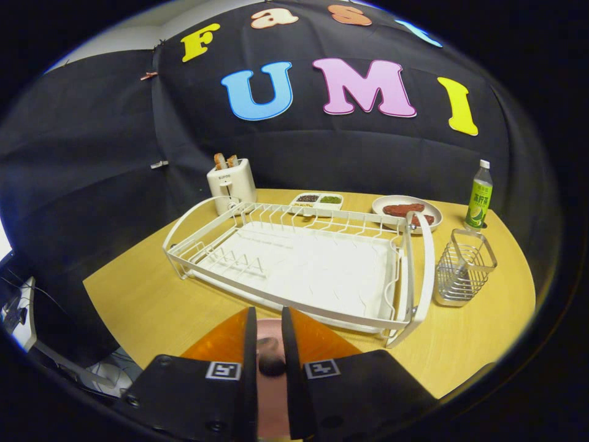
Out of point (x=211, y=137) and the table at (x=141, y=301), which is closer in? table at (x=141, y=301)
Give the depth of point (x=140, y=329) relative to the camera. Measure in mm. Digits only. 215
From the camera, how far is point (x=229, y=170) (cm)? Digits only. 52.2
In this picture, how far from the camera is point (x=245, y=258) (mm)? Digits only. 394
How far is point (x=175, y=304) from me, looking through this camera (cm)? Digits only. 28.1
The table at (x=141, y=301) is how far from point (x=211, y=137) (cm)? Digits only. 78.6
